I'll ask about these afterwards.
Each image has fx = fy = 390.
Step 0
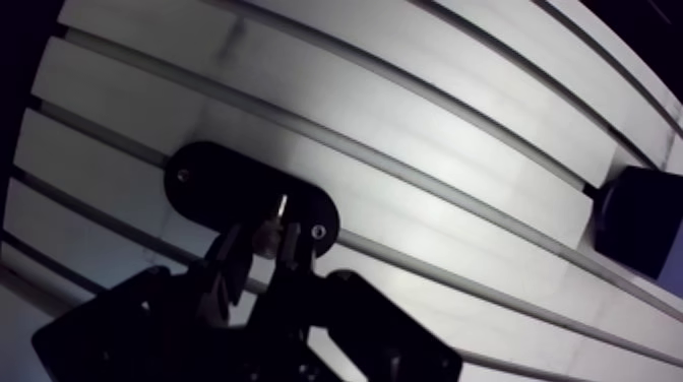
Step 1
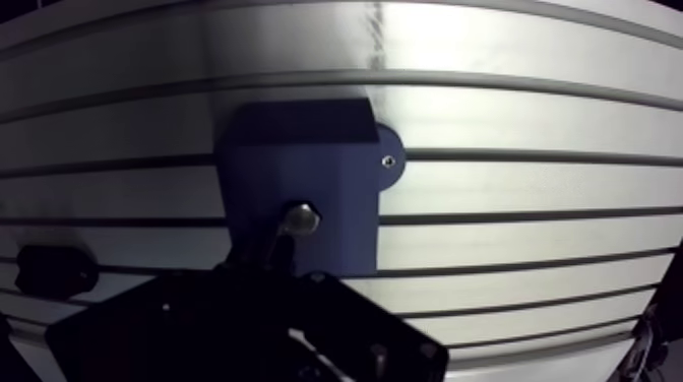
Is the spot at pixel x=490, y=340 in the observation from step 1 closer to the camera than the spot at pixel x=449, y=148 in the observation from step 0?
No

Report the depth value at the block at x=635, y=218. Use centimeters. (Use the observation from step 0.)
22.0cm

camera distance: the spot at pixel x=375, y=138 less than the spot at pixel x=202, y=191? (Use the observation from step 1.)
Yes

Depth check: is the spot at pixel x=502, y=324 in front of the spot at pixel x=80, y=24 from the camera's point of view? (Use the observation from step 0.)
No

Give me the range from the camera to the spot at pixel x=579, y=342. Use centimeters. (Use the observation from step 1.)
35.6cm

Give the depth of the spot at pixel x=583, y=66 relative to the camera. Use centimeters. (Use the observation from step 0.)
22.6cm

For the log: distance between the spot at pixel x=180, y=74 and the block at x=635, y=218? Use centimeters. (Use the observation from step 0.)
31.9cm

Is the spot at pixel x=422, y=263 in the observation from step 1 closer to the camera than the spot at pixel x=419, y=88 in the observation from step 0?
No

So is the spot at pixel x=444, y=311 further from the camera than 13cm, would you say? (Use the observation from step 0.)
Yes

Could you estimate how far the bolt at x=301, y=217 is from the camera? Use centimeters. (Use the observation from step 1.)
18.1cm

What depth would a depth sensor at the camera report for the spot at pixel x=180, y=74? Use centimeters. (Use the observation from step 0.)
20.6cm

